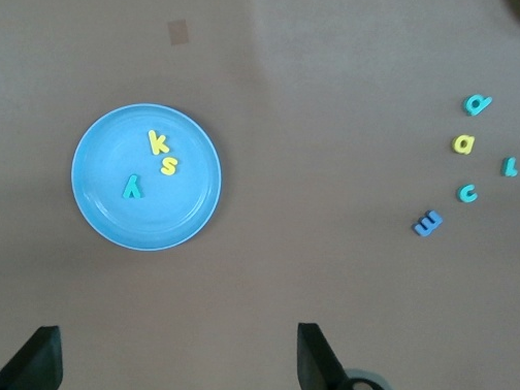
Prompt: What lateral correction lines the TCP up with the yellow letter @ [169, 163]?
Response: Left: 4.0 cm.

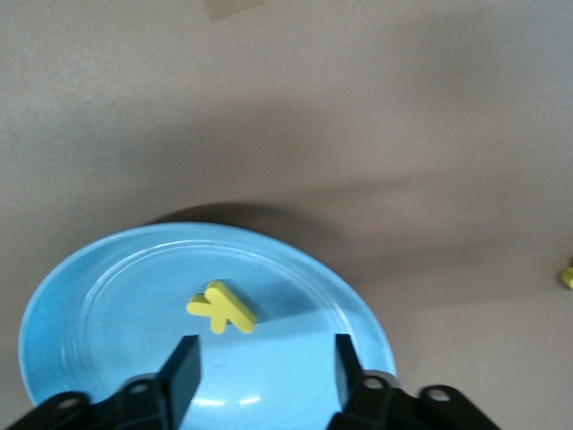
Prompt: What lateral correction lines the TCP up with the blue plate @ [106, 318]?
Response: Left: 8.9 cm.

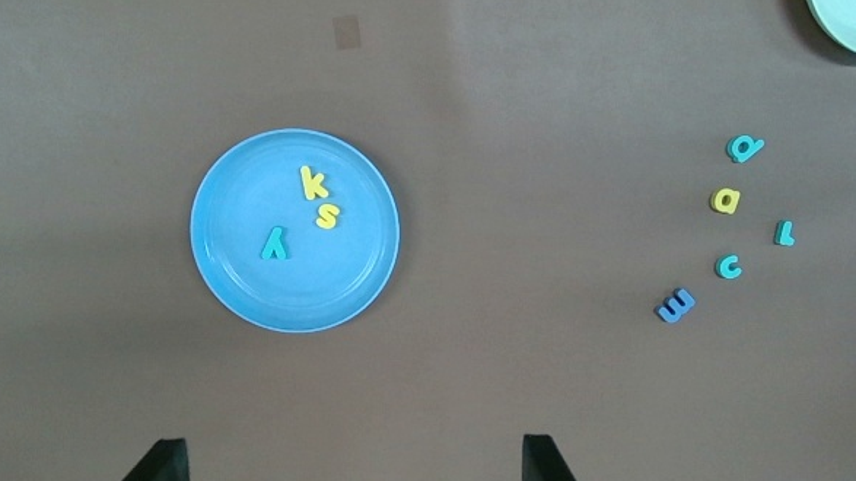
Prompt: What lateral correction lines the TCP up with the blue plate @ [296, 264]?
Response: Left: 8.7 cm.

